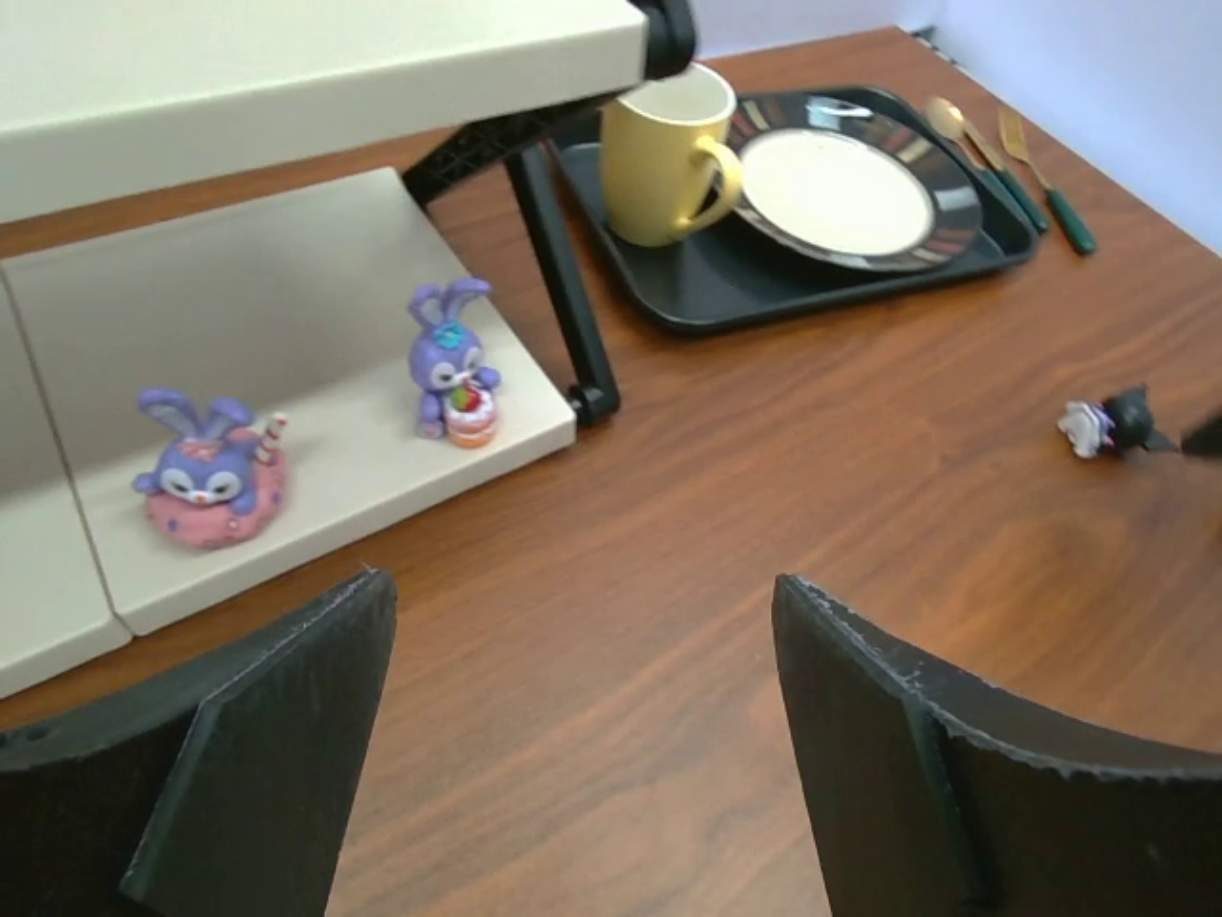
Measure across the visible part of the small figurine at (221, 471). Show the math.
True size ≈ 5.7 cm
Opposite edges: (156, 468), (287, 474)
Apparent size = √((287 - 156)² + (474 - 468)²) = 131 px
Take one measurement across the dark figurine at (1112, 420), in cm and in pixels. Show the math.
True size ≈ 3.5 cm
Opposite edges: (1107, 399), (1120, 453)
Apparent size = √((1120 - 1107)² + (453 - 399)²) = 56 px
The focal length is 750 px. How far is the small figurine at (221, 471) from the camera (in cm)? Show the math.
Depth = focal length × true size / apparent size = 750 × 5.7 / 131 = 32.6 cm
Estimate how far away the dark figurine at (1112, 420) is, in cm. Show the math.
Depth = focal length × true size / apparent size = 750 × 3.5 / 56 = 46.9 cm
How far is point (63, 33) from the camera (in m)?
0.192
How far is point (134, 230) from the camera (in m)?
0.433
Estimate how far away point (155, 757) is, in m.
0.069
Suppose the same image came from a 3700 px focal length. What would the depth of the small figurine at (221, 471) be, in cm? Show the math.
Depth = focal length × true size / apparent size = 3700 × 5.7 / 131 = 161.0 cm
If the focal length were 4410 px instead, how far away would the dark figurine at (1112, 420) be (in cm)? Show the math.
Depth = focal length × true size / apparent size = 4410 × 3.5 / 56 = 275.6 cm
